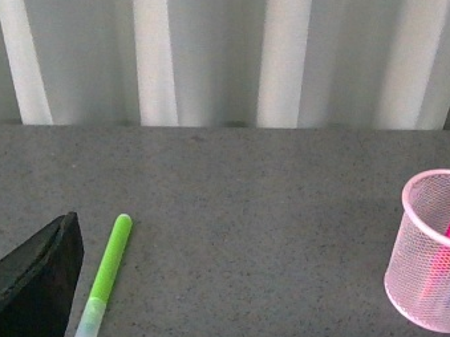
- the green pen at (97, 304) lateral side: left
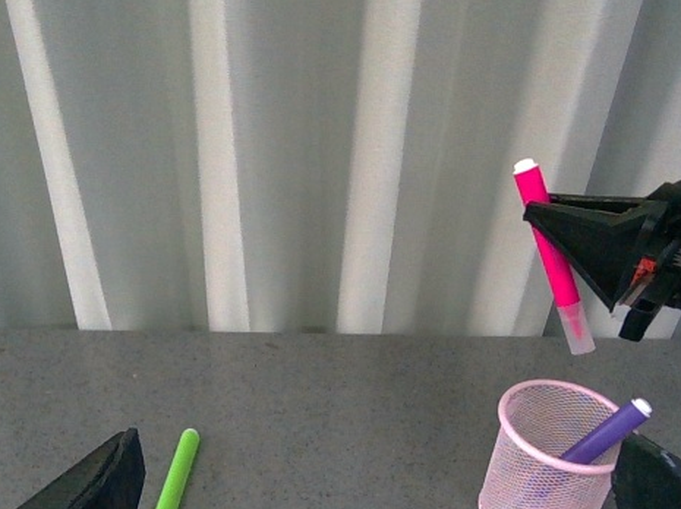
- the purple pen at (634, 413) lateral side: right
